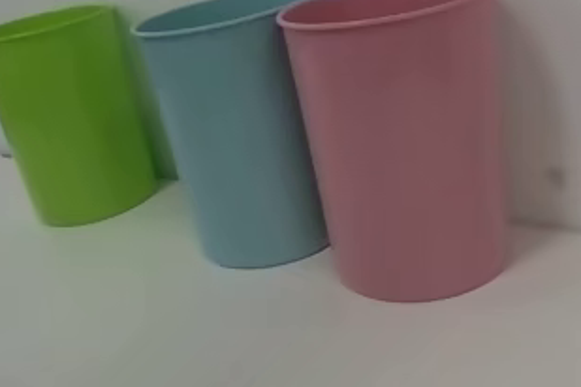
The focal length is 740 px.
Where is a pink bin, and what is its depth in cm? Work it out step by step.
Location: (403, 119)
Edge pixels: (313, 156), (498, 125)
Size in the image = √((498 − 313)² + (156 − 125)²) = 188 px
True size ≈ 13.3 cm
Depth = focal length × true size / size in the image = 740 × 13.3 / 188 = 52.4 cm
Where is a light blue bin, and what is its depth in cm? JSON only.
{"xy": [226, 98], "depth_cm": 57.2}
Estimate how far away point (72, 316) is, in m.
0.648
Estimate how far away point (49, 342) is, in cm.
61.6
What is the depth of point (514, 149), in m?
0.601
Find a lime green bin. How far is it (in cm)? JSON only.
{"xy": [70, 106], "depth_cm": 76.3}
